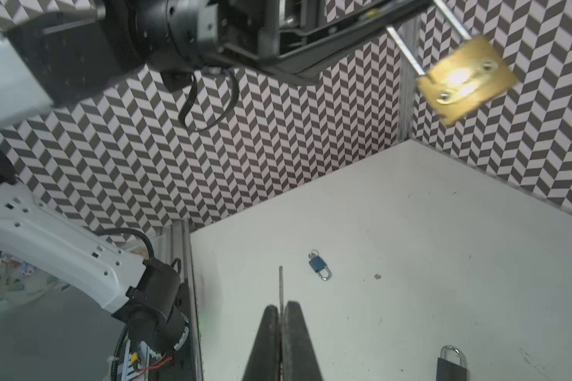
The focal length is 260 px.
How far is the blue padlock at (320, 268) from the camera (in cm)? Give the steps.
True size ≈ 5.9 cm
Opposite edges: (310, 253), (328, 279)
Size in pixels = √((328 − 310)² + (279 − 253)²) = 32 px
Depth = focal length × true size / size in pixels = 260 × 5.9 / 32 = 47.9 cm
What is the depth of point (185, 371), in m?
0.394
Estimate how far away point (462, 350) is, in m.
0.350
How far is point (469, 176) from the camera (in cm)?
61.1
